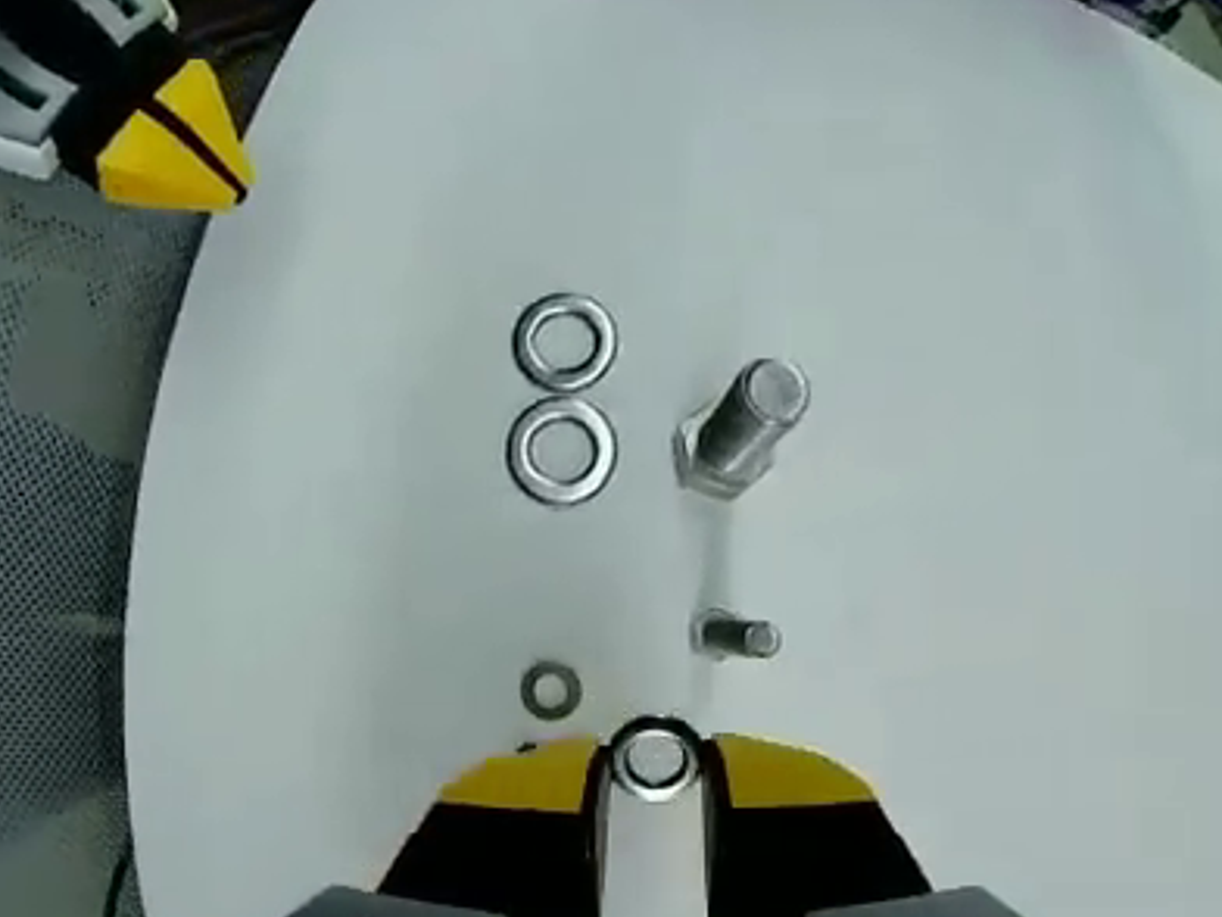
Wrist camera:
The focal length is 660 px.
estimated width of the small steel washer at <568, 304>: 35 mm.
depth to the small steel washer at <568, 304>: 233 mm.
